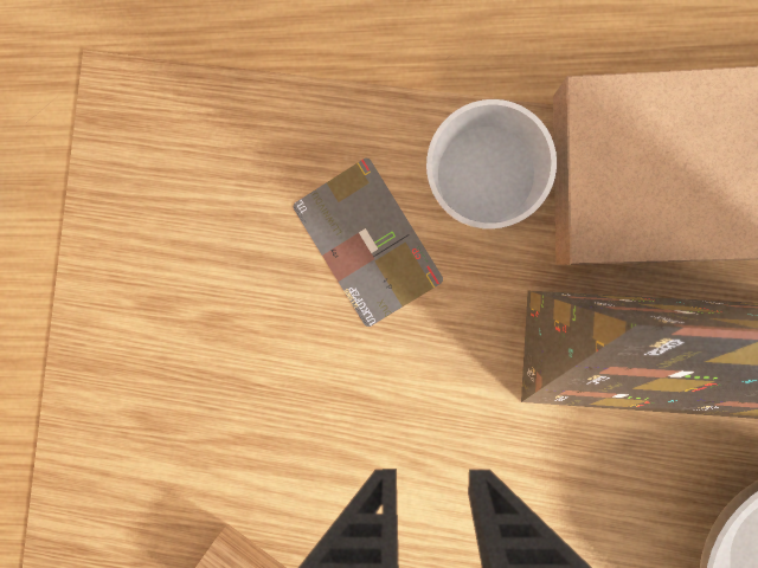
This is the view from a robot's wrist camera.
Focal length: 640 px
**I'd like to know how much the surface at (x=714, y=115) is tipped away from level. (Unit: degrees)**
0

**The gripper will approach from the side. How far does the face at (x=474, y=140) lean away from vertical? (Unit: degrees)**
90

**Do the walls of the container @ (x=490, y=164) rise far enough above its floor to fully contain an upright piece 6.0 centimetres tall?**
no

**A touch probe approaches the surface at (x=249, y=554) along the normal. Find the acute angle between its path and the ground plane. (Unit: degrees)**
1

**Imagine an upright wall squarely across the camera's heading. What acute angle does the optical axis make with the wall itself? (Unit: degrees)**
6

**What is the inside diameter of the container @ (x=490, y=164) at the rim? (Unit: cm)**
6.0

